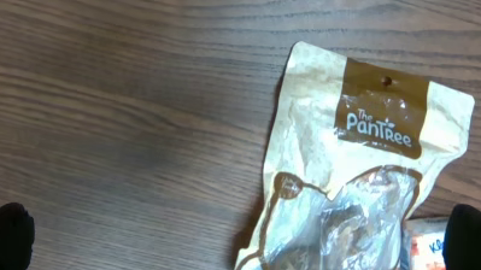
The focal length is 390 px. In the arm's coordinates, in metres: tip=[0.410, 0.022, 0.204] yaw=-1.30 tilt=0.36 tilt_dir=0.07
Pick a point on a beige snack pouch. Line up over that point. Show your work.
Beige snack pouch: at (371, 128)
Where the gripper would land: (211, 103)
Offset right in the image ~ 0.118 m
Offset up in the image ~ -0.015 m
Image right, in the arm's axes = (cos(yaw), sin(yaw)) = (cos(-1.30), sin(-1.30)) = (0.267, -0.964)
Image up, in the arm's axes = (-sin(yaw), cos(yaw)) = (0.964, 0.267)
Move = offset right * image right + offset up * image up = 0.118 * (0.267, -0.964) + (-0.015) * (0.964, 0.267) = (0.017, -0.118) m
New position = tip + move = (0.410, 0.022) + (0.017, -0.118) = (0.427, -0.096) m
Length of the move = sqrt(0.017**2 + (-0.118)**2) = 0.119 m
Lined up already (within 0.02 m)? 0.119 >= 0.02, so no
